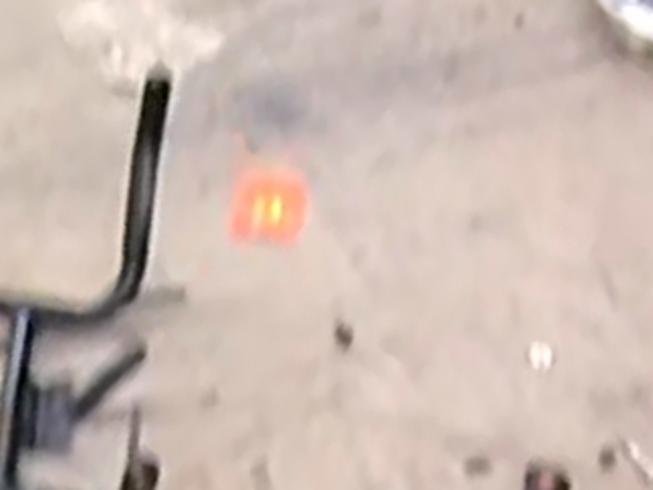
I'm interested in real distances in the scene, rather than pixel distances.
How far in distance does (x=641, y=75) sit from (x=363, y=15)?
0.245m

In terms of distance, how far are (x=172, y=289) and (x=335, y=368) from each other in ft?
0.428

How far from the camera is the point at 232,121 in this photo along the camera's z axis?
1179 millimetres

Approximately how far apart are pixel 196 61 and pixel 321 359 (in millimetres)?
338

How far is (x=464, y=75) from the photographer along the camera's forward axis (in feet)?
4.127

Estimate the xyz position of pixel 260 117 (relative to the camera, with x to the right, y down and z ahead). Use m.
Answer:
(-0.052, -0.101, 1.192)

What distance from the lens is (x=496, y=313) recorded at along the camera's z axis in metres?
1.040

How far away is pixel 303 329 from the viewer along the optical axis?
40.22 inches

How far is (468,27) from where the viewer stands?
4.215 feet

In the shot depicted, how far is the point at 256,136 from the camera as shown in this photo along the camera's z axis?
1.174 meters

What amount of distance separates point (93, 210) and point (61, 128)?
99mm

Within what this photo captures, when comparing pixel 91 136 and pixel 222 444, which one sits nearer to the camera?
pixel 222 444

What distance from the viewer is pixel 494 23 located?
1.283 metres

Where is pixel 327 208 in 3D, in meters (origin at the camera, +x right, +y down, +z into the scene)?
(0.001, -0.027, 1.117)

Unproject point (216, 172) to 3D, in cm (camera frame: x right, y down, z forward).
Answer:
(-8.3, -5.5, 113.3)

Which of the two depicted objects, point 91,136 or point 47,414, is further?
point 91,136

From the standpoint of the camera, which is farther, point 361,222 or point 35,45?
point 35,45

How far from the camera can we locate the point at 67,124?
118.0 centimetres

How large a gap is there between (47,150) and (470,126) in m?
0.338

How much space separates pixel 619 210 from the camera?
1103mm

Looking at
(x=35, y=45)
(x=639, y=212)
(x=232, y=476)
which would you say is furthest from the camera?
(x=35, y=45)

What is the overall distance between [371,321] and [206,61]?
31.1 centimetres

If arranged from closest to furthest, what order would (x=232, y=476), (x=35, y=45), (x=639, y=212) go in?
1. (x=232, y=476)
2. (x=639, y=212)
3. (x=35, y=45)
